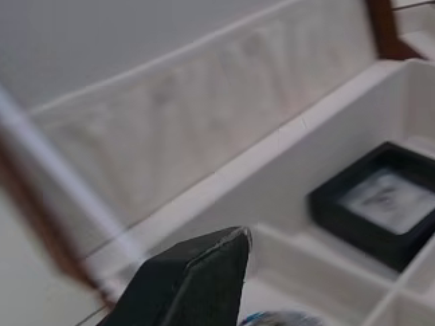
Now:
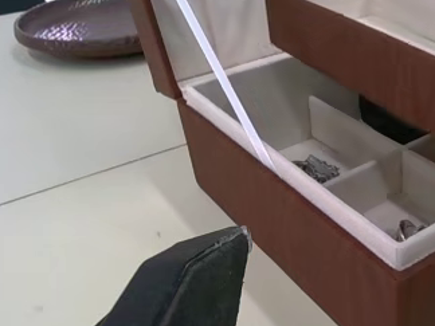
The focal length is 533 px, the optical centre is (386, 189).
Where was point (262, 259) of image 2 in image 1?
out of view
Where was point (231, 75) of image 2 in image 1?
[159, 241]
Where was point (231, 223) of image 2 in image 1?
out of view
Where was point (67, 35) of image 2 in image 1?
out of view
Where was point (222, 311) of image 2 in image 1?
on the gripper
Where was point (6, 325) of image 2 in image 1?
out of view
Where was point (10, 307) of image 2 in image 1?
out of view
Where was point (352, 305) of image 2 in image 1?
out of view
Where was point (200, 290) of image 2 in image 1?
on the gripper
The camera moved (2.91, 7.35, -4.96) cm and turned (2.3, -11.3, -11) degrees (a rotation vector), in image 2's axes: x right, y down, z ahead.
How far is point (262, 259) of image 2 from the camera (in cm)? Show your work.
In image 1: out of view, so can't triangulate
Depth ≈ 24.3 cm
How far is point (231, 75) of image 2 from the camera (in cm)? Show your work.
In image 1: (159, 241)
Lens distortion: small
Without the rotation = (159, 241) rotated by (-2.3, 11.3, 11) degrees = (267, 227)
Parallax in y = 227 − 75 = 152 px
Pixels from centre = 227 − 189 = 38 px
Depth = (focal length × move down − pixels from centre × move ahead) ÷ parallax = (533 × 7.35 − 38 × (-4.96)) ÷ 152 = (3917.55 − (-188.48)) ÷ 152 = 4106.03 ÷ 152 = 27.0 cm
